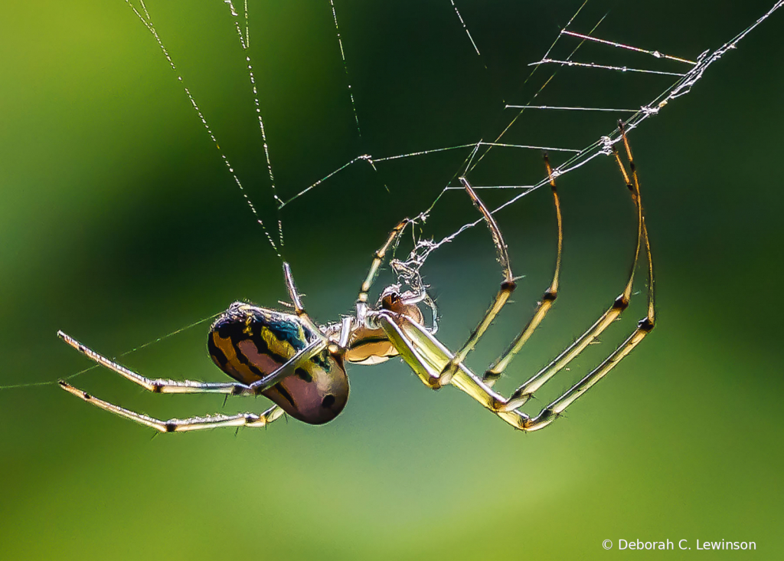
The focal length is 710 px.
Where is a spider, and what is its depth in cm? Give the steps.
Location: (373, 339)
Edges: (63, 387), (651, 288)
Size in pixels = √((651 - 63)² + (387 - 288)²) = 596 px
Physical size ≈ 2.0 cm
Distance = focal length × physical size / size in pixels = 710 × 2.0 / 596 = 2.4 cm
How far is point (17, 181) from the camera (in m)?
0.033
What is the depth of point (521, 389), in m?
0.023
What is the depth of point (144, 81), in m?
0.033
